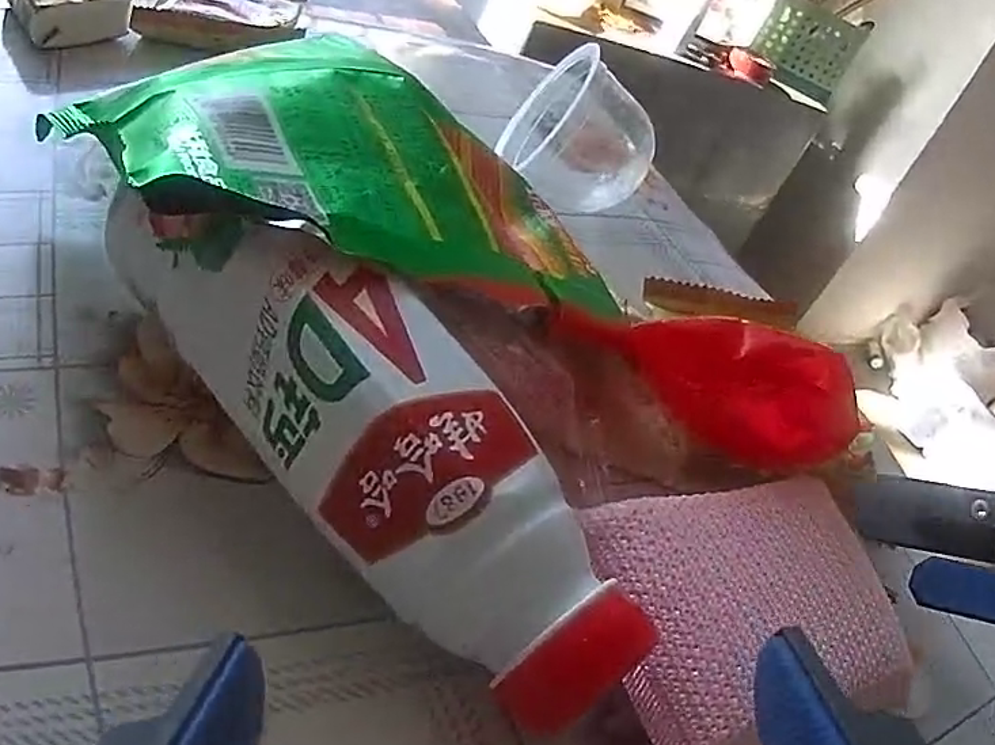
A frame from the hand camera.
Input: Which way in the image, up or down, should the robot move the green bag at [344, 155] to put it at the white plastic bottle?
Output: down
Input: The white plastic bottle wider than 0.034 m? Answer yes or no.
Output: yes
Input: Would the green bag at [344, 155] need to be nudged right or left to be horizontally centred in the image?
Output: right
